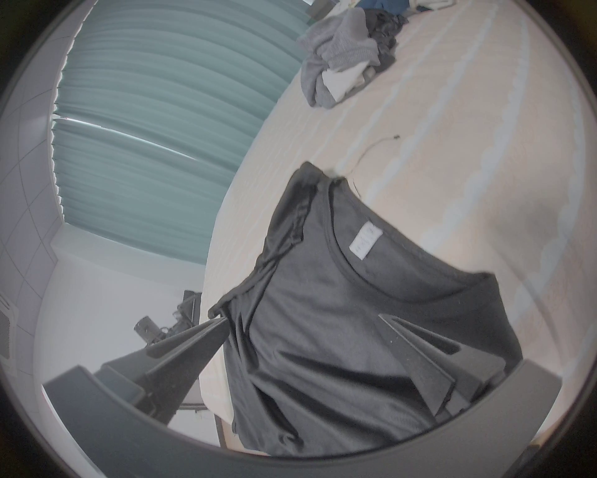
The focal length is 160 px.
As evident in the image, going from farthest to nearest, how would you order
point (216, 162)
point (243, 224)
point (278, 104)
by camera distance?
point (216, 162) → point (278, 104) → point (243, 224)

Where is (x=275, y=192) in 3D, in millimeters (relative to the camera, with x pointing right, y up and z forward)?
(-54, 111, 369)

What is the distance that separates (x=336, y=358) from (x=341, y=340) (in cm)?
1.9

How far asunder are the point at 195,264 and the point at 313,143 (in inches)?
107.32

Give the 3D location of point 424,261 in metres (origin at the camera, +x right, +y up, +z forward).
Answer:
(0.094, -0.016, 0.100)

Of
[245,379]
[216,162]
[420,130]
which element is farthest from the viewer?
[216,162]

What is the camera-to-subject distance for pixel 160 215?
1580 mm

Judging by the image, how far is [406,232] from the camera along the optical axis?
0.119 metres

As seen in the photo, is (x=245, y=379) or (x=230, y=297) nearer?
(x=245, y=379)

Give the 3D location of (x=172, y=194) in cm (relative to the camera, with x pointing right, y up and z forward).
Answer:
(-136.3, 49.3, 144.6)

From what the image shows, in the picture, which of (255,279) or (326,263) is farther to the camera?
(255,279)

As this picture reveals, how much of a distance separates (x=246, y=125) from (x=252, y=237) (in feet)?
4.343

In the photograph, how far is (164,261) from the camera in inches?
78.57

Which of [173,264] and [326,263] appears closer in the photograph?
[326,263]

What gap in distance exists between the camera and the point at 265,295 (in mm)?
269

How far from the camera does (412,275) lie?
104 millimetres

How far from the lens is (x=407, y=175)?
127mm

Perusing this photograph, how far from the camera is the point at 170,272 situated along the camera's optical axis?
1984mm

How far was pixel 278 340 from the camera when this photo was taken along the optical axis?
0.685 feet

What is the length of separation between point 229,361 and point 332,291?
0.343 metres

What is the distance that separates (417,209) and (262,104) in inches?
60.70

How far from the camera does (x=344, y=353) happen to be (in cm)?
12.5

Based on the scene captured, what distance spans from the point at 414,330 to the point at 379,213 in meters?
0.109
